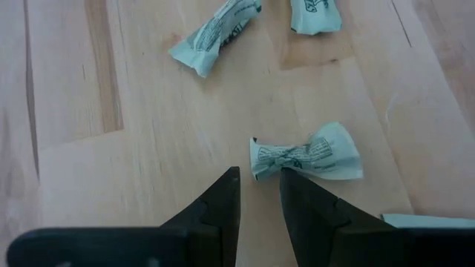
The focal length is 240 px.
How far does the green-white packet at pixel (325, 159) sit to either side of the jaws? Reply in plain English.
The arm's lateral step to align the jaws with the green-white packet at pixel (325, 159) is 3.0 centimeters to the right.

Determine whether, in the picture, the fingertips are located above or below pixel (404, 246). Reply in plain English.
In the picture, the fingertips are above pixel (404, 246).

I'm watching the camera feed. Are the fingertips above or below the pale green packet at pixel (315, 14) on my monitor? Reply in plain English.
The fingertips appear below the pale green packet at pixel (315, 14) in the image.

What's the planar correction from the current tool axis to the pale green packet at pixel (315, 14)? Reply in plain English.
To center the pale green packet at pixel (315, 14) on the tool axis, the gripper moves 3.2 centimeters to the right and 7.4 centimeters up.

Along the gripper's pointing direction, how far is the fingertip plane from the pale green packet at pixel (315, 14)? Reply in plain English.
Measured along the approach axis, the fingertips are short of the pale green packet at pixel (315, 14) by 5.2 centimeters.

